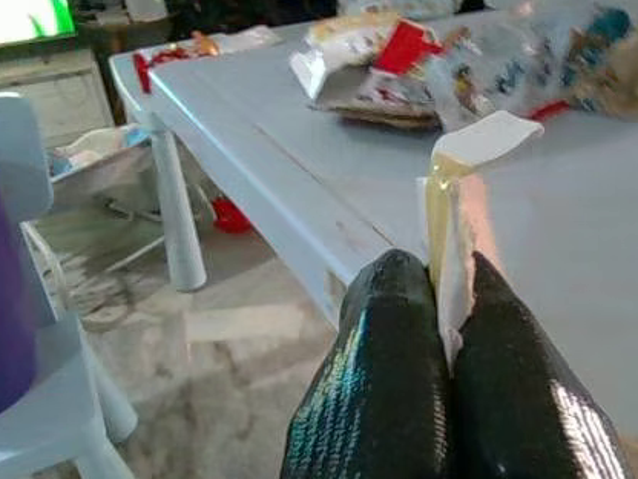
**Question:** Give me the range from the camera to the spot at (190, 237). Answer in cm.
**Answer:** Around 147.2 centimeters.

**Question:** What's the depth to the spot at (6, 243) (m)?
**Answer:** I'd estimate 0.841 meters.

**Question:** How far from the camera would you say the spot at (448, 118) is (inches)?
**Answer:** About 15.5 inches.

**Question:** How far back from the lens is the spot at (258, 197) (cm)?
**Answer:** 38.3 centimeters.

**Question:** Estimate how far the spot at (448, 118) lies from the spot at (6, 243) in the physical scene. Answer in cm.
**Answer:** Around 66.6 centimeters, point to point.

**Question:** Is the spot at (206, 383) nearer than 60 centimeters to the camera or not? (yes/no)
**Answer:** No

